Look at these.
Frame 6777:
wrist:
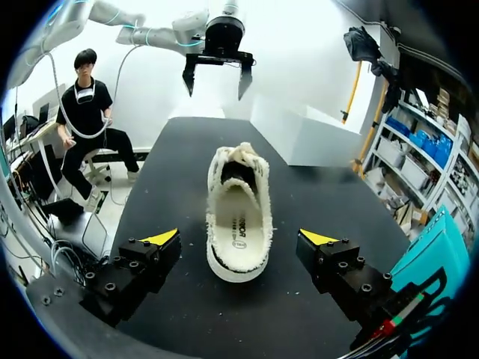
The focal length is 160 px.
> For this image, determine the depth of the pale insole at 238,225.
Estimated at 7.8 in.
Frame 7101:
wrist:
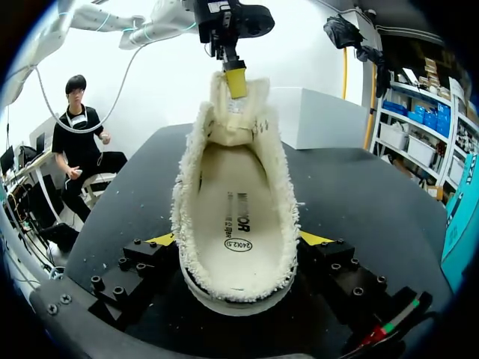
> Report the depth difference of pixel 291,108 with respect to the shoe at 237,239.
About 9.2 in further away.
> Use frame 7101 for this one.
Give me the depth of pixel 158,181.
8.1 in from the camera.
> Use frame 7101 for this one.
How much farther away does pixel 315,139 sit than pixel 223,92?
Close to 6.9 in.
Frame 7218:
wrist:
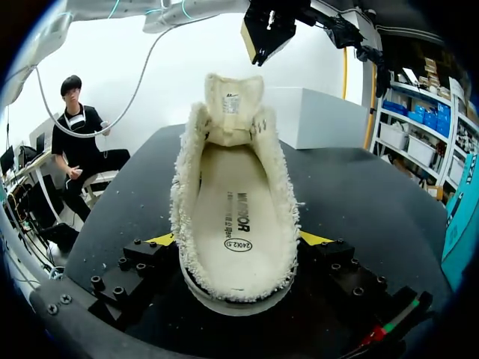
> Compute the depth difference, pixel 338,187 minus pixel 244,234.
Estimated 4.4 in.
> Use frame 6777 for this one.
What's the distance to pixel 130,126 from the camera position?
Its depth is about 50.7 in.
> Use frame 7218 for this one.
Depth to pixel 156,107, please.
The camera is 46.0 in from pixel 156,107.
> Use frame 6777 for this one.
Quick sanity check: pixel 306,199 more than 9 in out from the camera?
Yes
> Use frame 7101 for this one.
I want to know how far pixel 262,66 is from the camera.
It's 48.1 in away.
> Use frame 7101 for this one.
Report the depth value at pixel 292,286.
3.4 in from the camera.
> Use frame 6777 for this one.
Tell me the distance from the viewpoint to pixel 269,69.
Somewhere near 48.8 in.
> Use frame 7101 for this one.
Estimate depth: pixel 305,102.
Estimated at 11.4 in.
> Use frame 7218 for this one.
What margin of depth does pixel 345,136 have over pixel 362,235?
About 9.7 in further away.
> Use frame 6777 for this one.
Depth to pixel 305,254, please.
It's about 3.6 in away.
